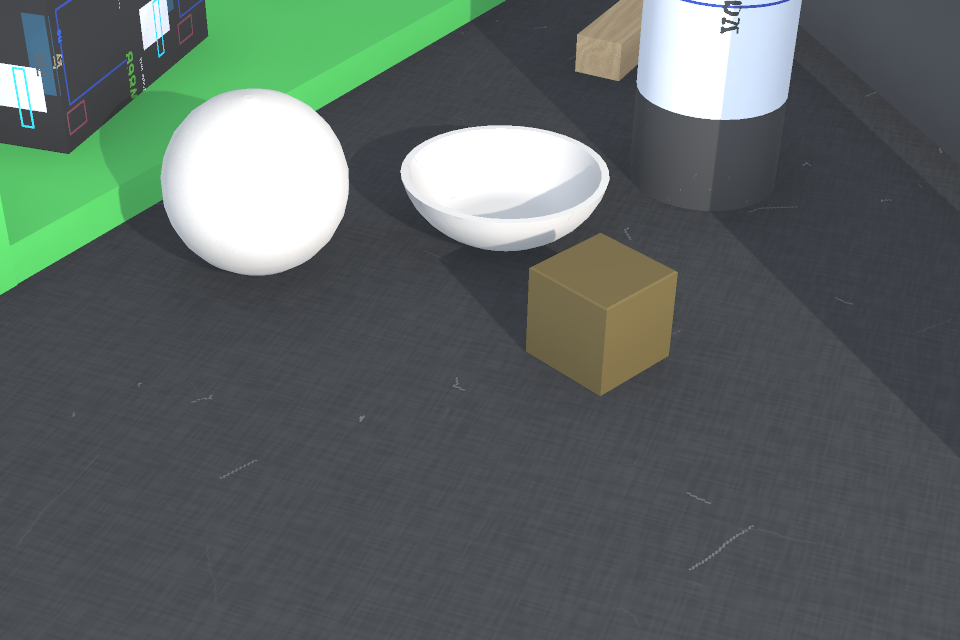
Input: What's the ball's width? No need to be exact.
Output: approx. 6 centimeters
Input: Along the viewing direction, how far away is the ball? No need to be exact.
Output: approx. 49 centimeters
